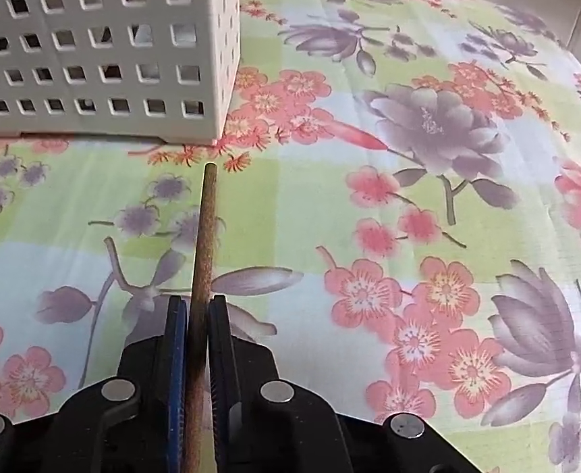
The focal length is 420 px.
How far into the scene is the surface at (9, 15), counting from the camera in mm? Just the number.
122
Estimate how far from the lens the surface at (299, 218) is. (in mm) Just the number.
168
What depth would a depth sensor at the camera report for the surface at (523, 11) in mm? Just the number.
355
